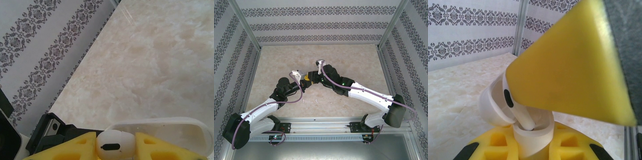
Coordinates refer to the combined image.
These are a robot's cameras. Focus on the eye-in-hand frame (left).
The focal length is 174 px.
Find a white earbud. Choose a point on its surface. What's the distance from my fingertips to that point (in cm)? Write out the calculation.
Where the fingertips would meet: at (116, 142), depth ~ 9.3 cm
White earbud: at (114, 145), depth ~ 7.9 cm
Forward = object depth - fingertip depth = 7.9 - 9.3 = -1.4 cm
Right of the fingertips ~ -0.1 cm
Down from the fingertips ~ -0.4 cm
Straight-line distance = sqrt(forward**2 + right**2 + down**2) = sqrt((-1.4)**2 + (-0.1)**2 + (-0.4)**2) = 1.5 cm
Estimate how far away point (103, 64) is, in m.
0.581
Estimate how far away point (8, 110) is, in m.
0.111
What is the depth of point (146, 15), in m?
0.595
